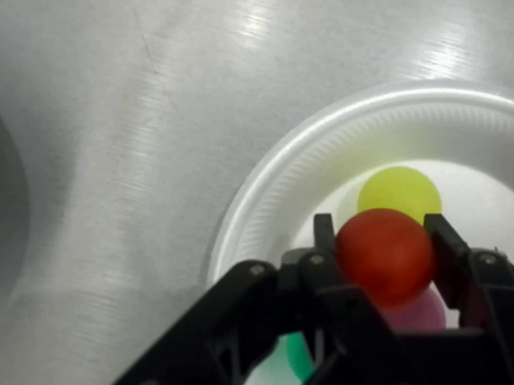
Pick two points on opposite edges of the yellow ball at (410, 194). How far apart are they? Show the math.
Actual size ≈ 4.1 cm
Edge pixels: (362, 185), (440, 200)
Size in the image = √((440 − 362)² + (200 − 185)²) = 79 px
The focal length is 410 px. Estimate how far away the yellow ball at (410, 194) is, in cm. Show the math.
Distance from the camera = focal length × actual size / size in the image = 410 × 4.1 / 79 = 21.3 cm
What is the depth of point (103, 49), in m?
0.219
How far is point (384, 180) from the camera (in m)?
0.212
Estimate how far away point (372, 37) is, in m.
0.219
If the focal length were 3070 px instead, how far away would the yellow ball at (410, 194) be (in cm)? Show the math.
Distance from the camera = focal length × actual size / size in the image = 3070 × 4.1 / 79 = 159.3 cm
